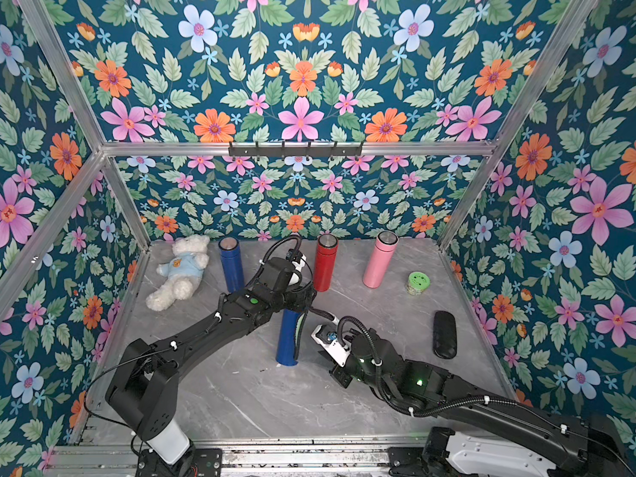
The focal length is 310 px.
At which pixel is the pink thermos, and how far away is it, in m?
(386, 241), 0.933 m
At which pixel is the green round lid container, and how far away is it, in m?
(417, 282), 1.045 m
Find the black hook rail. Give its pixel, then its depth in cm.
(256, 151), 93.6 cm
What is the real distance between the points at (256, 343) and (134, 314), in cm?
42.4
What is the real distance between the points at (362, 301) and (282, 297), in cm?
45.1
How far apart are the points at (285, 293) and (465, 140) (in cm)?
74.5
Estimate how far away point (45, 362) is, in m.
0.768
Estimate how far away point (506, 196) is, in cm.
93.5
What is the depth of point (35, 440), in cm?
72.8
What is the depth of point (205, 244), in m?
1.096
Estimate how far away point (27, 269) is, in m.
0.664
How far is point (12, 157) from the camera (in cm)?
66.4
